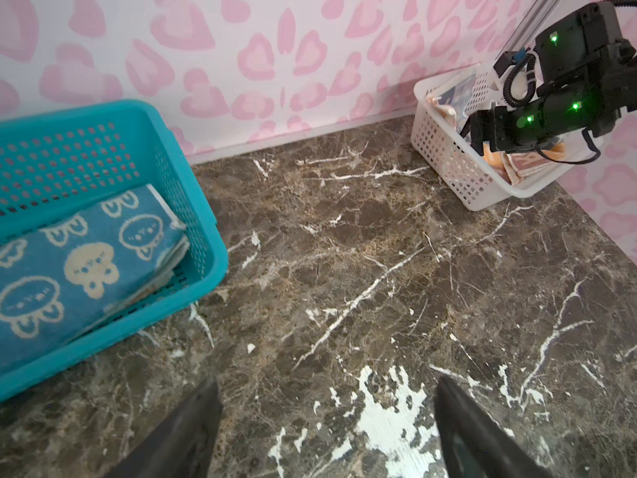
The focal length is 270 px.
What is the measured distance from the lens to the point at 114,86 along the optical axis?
338 mm

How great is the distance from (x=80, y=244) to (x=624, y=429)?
2.488 feet

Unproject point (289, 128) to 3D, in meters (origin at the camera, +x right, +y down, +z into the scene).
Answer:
(-0.057, -0.203, 0.525)

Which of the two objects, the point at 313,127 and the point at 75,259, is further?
the point at 313,127

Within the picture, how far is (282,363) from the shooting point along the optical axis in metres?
0.331

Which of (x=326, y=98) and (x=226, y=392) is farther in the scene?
(x=326, y=98)

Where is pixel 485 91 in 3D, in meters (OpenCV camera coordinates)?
(0.370, -0.306, 0.584)

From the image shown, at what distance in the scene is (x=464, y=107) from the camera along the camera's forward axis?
578mm

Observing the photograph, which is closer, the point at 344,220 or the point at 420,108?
the point at 344,220

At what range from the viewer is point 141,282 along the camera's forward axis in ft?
1.010

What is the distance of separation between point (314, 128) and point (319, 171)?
0.395 ft

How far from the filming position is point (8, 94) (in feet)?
0.982

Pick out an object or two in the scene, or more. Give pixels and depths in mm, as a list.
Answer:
- teal basket [200,214]: 285 mm

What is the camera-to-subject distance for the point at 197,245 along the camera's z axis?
0.312 m

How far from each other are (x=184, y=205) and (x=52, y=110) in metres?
0.198

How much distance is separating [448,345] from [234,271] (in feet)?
1.050

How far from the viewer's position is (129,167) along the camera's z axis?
38.0 centimetres

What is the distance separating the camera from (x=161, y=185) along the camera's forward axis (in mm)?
380
